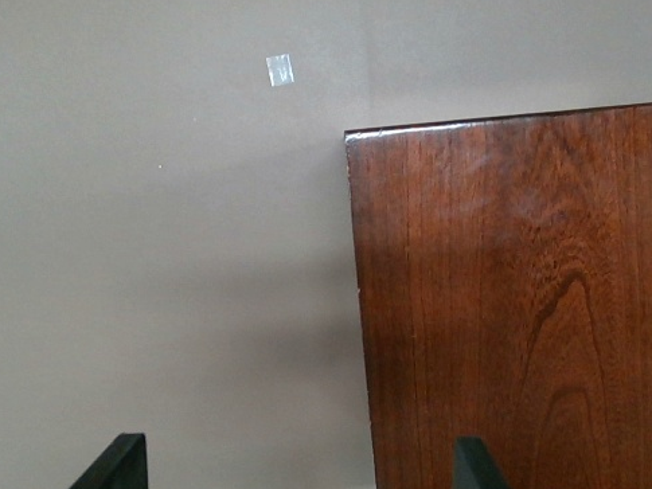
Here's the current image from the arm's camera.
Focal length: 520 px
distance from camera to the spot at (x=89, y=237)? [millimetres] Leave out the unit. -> 585
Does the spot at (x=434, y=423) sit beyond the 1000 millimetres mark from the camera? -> no
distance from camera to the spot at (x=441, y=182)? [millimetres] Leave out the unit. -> 359
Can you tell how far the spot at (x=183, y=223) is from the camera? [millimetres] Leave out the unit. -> 581
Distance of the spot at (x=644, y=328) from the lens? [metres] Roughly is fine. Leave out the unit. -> 0.38
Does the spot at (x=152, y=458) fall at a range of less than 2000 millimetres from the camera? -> yes
